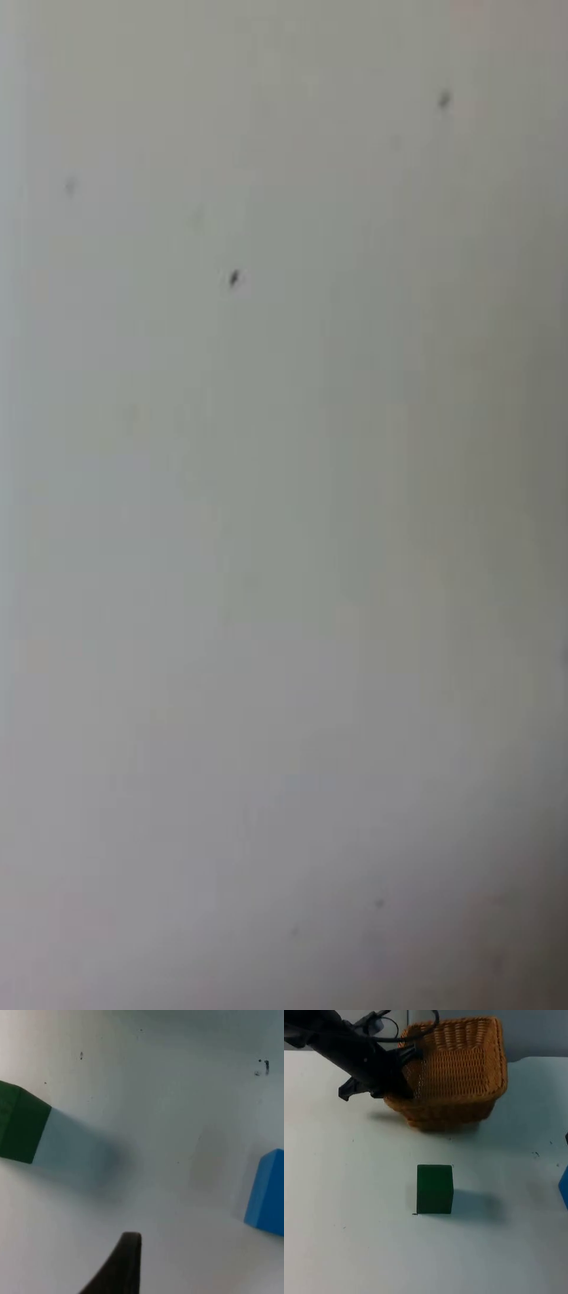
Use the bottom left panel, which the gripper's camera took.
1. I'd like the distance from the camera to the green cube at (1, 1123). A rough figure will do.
247 mm
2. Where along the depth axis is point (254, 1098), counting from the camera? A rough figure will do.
278 mm
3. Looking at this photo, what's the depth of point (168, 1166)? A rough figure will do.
278 mm
